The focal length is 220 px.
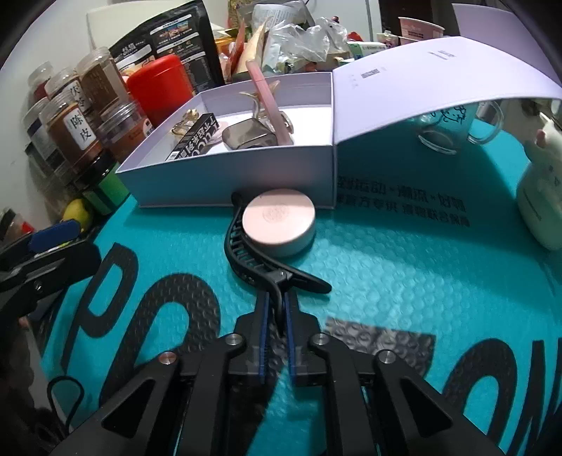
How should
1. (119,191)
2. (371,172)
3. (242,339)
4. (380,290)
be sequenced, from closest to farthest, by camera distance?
(242,339), (380,290), (371,172), (119,191)

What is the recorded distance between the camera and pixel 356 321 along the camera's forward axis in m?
0.11

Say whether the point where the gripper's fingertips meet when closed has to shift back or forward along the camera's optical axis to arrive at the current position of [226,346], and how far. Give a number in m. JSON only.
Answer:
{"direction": "back", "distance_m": 0.056}

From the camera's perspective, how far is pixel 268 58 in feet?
1.03

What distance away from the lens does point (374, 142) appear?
0.21 m

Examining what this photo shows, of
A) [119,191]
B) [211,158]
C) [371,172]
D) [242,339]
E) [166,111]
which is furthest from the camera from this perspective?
[166,111]

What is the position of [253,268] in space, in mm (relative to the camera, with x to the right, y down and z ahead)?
(-14, 18, 131)

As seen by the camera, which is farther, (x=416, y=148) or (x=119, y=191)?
(x=119, y=191)

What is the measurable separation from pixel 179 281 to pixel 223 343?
0.315ft

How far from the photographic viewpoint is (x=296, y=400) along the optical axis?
94 millimetres

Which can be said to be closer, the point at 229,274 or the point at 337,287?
the point at 337,287

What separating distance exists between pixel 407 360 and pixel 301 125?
0.27m

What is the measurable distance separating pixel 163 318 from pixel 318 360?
0.12 metres

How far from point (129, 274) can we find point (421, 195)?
0.895ft

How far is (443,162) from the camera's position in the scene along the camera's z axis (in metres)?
0.17

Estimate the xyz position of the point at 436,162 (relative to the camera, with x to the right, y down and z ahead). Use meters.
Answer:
(0.171, -0.082, 0.174)

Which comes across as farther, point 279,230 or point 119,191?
point 119,191

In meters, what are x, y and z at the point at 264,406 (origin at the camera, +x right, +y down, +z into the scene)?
(-0.007, 0.093, 0.094)

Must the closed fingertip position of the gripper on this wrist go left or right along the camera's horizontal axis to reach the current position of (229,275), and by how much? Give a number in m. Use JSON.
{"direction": "left", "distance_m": 0.034}

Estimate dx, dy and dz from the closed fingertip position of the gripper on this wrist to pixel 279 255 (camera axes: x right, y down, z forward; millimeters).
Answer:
(1, -26, 14)

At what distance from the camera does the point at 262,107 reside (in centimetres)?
21.8

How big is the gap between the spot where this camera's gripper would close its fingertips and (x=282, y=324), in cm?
1.8

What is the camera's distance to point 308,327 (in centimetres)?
9.1

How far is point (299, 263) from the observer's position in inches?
5.61

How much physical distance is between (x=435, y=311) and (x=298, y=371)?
98 mm

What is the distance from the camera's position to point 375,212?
15.3 cm

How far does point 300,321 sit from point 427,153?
22.6 centimetres
